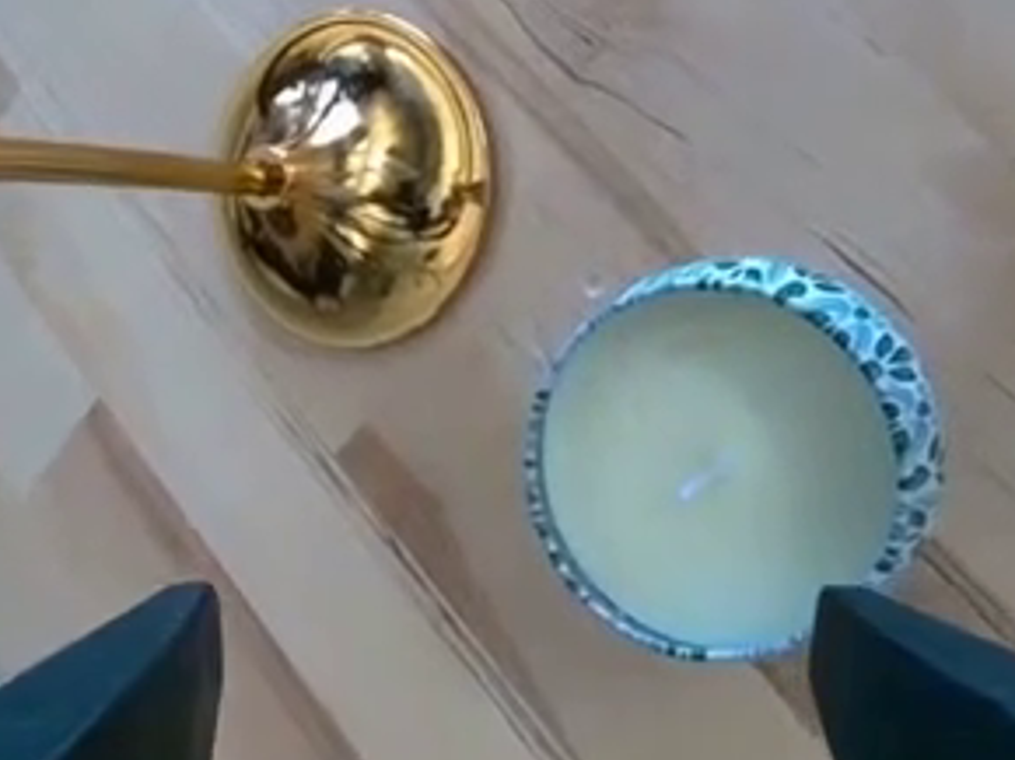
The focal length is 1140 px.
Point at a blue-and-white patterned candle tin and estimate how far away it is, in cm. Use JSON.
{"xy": [733, 429], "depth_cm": 17.4}
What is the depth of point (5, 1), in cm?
28.3
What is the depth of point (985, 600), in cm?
18.7
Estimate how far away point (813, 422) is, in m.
0.166
